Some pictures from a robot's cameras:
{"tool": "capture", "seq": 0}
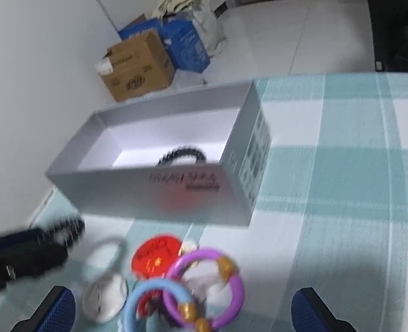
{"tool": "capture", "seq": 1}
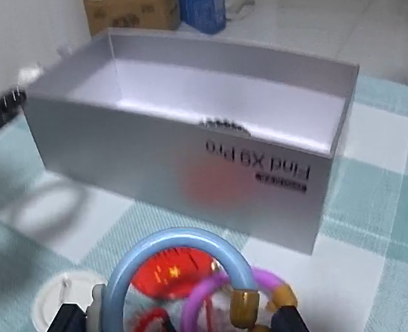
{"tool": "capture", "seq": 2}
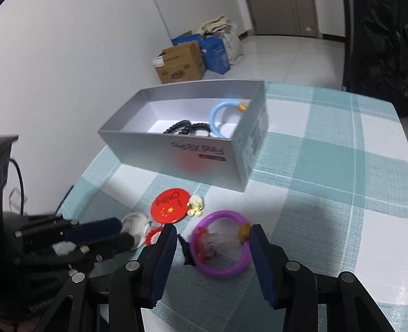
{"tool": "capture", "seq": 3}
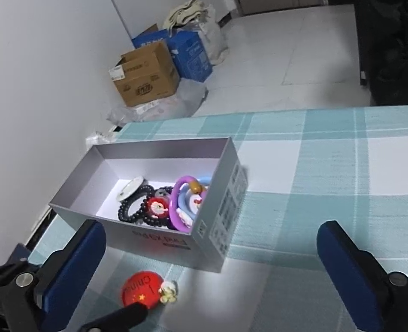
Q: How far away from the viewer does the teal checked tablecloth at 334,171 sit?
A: Roughly 225 millimeters.
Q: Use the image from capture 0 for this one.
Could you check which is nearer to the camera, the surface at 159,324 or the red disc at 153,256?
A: The surface at 159,324.
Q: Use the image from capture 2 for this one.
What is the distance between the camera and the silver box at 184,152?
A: Roughly 159 millimeters.
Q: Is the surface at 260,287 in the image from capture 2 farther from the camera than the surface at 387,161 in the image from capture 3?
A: No.
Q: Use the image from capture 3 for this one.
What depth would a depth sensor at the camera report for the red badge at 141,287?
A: Roughly 205 millimeters.
